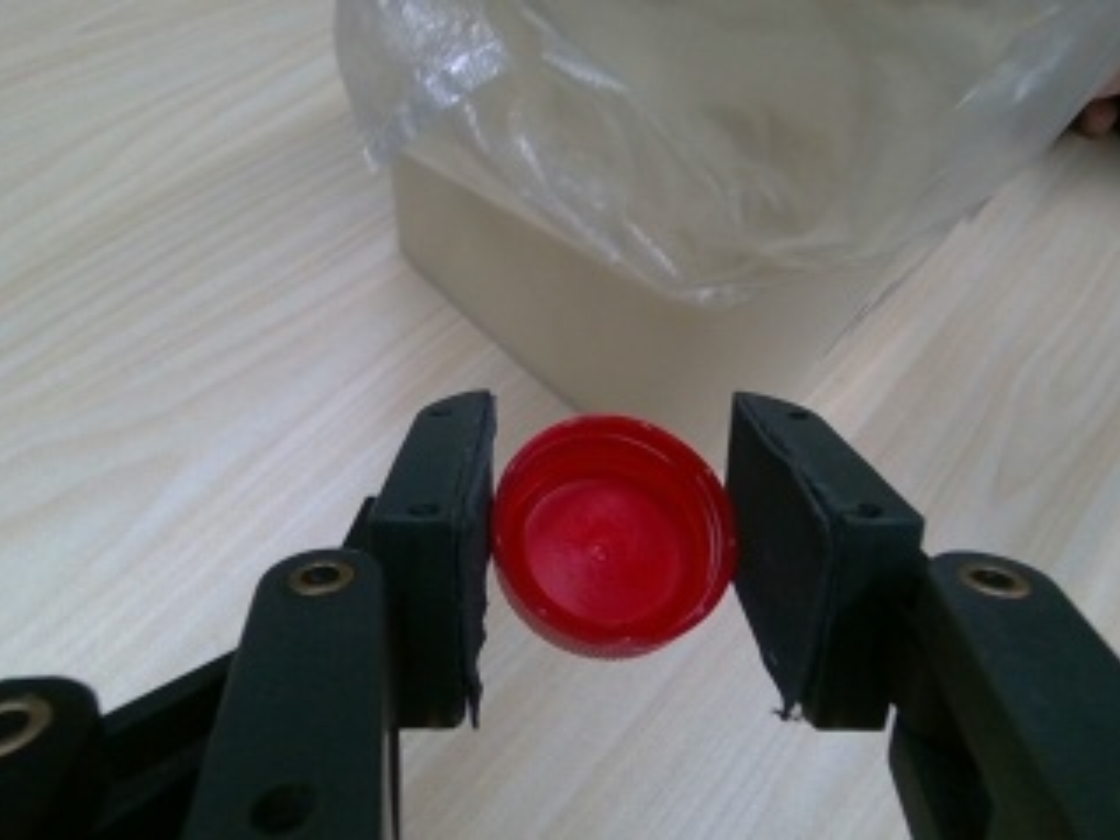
- Determine the physical width of the red cap located at [610, 558]. [cm]
- 2.8 cm
